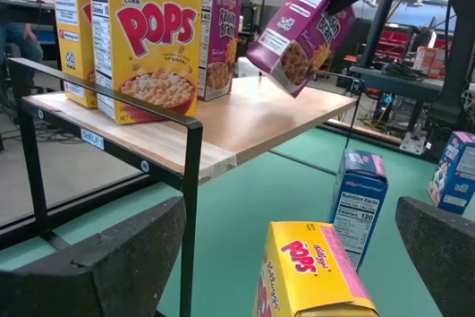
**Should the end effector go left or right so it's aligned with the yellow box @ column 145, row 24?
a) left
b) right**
a)

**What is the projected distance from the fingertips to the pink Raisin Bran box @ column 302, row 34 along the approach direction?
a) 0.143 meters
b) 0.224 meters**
b)

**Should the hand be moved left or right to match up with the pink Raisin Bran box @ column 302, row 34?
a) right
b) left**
a)

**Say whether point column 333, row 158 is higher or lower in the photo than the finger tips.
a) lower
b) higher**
b)

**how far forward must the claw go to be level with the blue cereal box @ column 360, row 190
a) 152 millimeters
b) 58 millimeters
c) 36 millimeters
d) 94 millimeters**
a)

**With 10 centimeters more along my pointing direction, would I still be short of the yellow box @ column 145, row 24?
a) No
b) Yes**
b)

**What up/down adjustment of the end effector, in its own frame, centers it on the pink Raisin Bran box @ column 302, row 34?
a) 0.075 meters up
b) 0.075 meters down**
a)

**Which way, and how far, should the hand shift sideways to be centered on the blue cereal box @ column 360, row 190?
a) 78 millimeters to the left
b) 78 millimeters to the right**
b)

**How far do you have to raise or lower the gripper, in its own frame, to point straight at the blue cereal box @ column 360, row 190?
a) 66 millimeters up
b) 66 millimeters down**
b)

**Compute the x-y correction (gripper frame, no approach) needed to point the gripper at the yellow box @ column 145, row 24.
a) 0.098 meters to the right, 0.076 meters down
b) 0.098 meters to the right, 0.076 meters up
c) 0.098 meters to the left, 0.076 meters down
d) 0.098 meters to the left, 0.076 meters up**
d)

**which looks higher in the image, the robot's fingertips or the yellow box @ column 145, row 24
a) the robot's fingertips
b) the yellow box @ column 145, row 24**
b)

